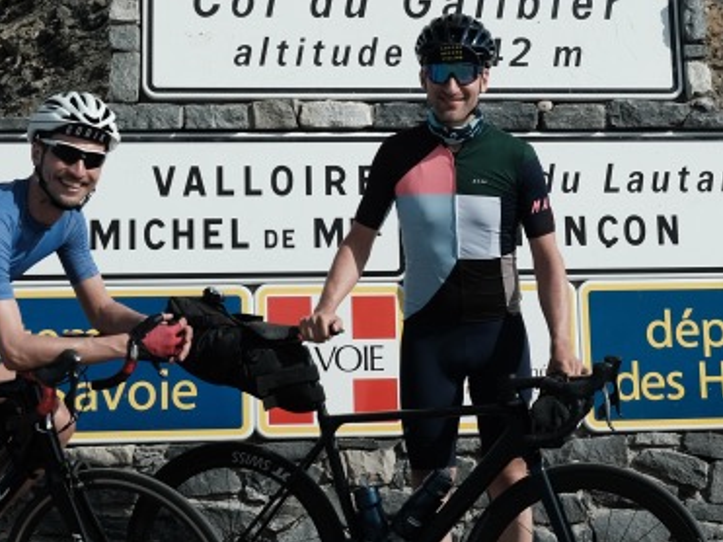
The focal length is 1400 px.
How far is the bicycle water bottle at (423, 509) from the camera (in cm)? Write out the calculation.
Endpoints: (453, 468), (399, 536)
True size ≈ 28.7 cm
Size in the image = √((453 − 399)² + (536 − 468)²) = 87 px
Depth = focal length × true size ÷ size in the image = 1400 × 28.7 ÷ 87 = 461.8 cm
